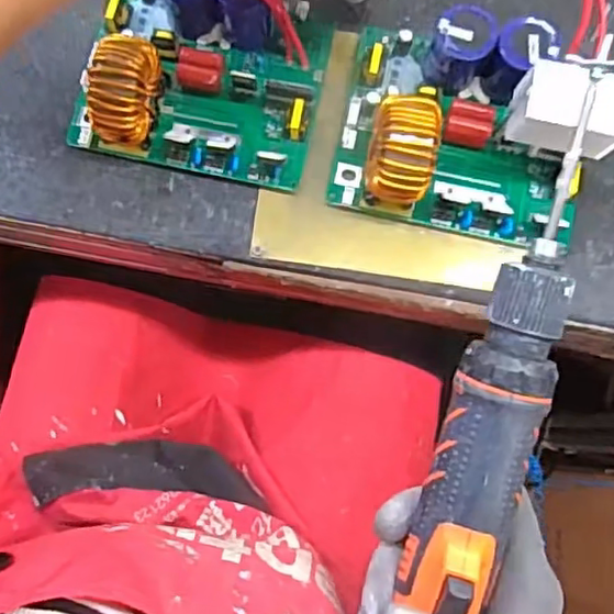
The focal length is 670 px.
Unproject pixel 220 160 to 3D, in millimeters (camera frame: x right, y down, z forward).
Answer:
(-57, -91, 419)

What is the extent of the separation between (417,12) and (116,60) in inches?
8.12

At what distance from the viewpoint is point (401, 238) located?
42.1cm

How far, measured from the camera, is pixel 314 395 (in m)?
0.530

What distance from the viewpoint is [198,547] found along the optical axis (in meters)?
0.325

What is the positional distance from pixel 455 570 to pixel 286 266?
202 millimetres

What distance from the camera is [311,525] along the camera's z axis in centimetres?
52.0

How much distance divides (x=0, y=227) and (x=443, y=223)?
294mm

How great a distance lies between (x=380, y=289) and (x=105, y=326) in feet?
0.784

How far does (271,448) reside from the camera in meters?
0.537

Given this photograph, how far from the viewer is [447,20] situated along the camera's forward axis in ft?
1.307

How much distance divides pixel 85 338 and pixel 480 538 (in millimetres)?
360

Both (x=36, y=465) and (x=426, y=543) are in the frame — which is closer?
(x=426, y=543)

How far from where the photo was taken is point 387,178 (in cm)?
38.3

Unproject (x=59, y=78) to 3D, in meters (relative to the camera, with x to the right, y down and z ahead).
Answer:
(-0.164, -0.149, 0.429)

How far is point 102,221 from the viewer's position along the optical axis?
0.415 m

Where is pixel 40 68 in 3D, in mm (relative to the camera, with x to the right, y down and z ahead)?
(-177, -156, 428)

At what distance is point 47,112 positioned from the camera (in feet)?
1.392

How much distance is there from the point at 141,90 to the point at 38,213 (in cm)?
10.4
